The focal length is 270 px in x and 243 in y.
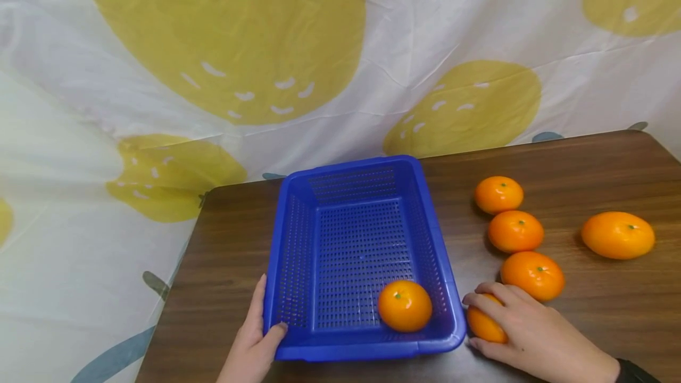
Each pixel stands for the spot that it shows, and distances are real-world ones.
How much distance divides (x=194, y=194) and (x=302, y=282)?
39.8 centimetres

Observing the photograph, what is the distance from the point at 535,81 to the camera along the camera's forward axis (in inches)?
18.55

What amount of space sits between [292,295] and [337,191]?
23.7cm

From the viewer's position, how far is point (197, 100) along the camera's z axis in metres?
0.438

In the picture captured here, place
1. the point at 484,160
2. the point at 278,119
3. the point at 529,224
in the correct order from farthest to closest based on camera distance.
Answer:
1. the point at 484,160
2. the point at 278,119
3. the point at 529,224

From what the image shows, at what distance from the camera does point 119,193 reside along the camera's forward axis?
49.9 centimetres

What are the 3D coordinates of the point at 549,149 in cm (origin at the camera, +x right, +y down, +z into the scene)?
(43.2, -10.1, 58.0)

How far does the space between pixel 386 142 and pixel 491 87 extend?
0.212 meters

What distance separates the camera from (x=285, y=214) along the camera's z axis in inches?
19.45

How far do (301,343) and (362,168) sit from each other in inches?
13.24

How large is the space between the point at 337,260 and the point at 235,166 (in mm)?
327

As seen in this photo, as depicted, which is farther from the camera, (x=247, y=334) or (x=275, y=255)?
(x=275, y=255)

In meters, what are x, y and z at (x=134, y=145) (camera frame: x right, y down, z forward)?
(-0.382, -0.095, 0.497)

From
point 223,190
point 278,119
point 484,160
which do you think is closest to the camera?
point 278,119

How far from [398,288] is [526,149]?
45.7 cm

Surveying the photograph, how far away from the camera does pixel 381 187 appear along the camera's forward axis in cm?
56.2

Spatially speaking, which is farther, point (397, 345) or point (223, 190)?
point (223, 190)

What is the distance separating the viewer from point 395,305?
37.9cm

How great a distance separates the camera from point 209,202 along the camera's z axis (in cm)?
70.1

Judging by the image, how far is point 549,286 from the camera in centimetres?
37.6

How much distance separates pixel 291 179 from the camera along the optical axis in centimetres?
53.5

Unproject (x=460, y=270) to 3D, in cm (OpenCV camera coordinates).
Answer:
(19.6, 14.6, 46.7)
